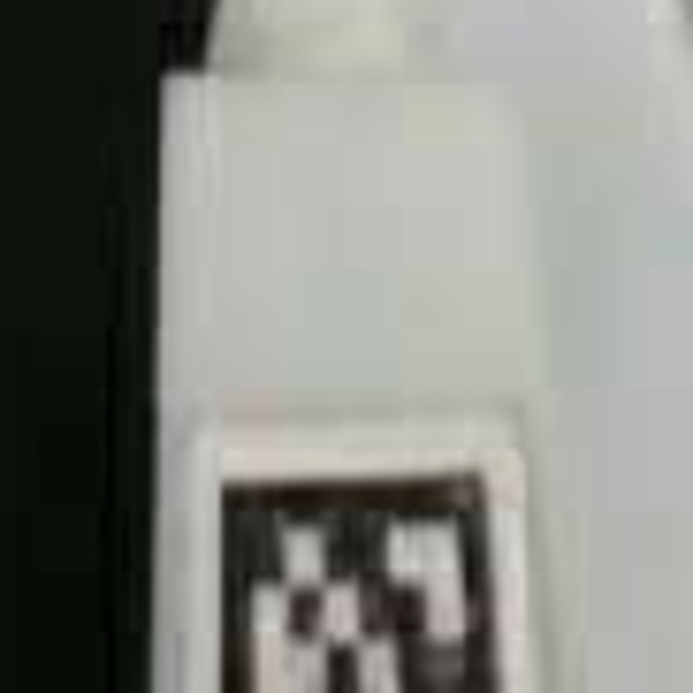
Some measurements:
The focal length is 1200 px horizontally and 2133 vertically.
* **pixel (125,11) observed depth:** 0.166 metres
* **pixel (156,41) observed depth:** 0.164 metres
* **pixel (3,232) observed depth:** 0.153 metres
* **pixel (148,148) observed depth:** 0.159 metres
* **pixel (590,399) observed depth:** 0.152 metres
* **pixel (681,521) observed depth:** 0.148 metres
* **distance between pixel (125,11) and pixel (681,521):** 0.083 metres
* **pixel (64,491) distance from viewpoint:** 0.143 metres
